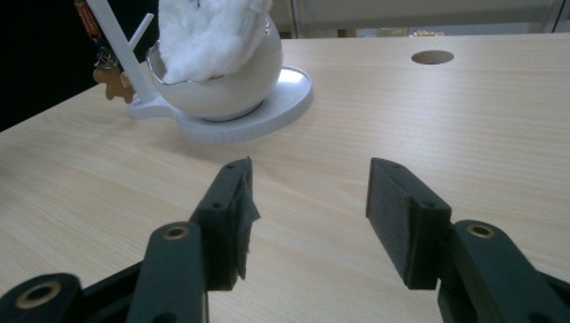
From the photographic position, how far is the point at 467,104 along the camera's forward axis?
27.5 centimetres

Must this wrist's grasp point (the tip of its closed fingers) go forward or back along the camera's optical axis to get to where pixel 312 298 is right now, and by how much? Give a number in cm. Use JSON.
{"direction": "forward", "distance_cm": 4.6}

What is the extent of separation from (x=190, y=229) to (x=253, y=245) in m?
0.131

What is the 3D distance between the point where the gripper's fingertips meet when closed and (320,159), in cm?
14.0

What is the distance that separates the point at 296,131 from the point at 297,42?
0.290 metres

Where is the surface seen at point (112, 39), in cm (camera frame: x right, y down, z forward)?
(-20.5, -14.5, 34.5)

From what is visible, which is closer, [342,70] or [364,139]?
[364,139]

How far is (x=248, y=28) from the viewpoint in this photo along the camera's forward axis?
0.724 ft

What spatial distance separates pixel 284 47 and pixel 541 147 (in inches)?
15.68

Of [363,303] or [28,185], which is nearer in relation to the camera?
[363,303]

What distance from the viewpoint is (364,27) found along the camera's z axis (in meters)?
1.612

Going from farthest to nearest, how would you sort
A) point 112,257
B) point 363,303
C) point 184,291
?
point 112,257 → point 363,303 → point 184,291

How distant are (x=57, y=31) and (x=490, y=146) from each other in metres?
0.786

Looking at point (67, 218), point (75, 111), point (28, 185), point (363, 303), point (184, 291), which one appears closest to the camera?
point (184, 291)

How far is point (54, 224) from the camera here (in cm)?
24.9

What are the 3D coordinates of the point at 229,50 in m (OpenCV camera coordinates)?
(-0.041, -0.082, 0.216)

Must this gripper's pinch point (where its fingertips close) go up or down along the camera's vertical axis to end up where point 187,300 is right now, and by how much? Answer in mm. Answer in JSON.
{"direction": "down", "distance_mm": 17}

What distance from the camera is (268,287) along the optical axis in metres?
0.168

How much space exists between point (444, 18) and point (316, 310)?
1667 millimetres

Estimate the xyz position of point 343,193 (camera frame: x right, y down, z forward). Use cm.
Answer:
(4.3, 2.3, 21.4)

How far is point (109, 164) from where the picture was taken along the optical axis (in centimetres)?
30.9

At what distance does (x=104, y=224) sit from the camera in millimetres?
237

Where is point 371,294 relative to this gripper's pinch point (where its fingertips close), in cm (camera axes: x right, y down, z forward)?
(3.7, 6.4, 4.1)

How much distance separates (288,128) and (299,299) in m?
0.178

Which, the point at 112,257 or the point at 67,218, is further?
the point at 67,218

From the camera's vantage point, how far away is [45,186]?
0.299 meters

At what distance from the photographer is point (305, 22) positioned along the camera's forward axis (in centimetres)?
173.2
